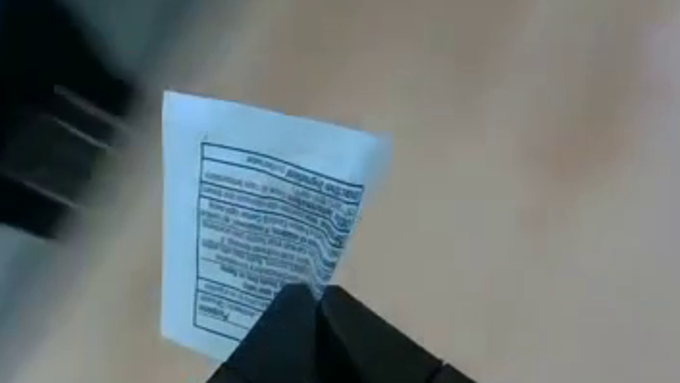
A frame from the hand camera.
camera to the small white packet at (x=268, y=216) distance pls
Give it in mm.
That's 110mm.

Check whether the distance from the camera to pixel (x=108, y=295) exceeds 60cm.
No

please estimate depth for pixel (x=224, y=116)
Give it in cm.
Roughly 10.7cm from the viewpoint.

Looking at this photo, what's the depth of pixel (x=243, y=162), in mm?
Estimated at 108mm.

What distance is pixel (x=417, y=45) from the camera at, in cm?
Somewhere near 35.6cm.

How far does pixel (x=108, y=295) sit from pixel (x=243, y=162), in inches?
Straight line: 11.3in.

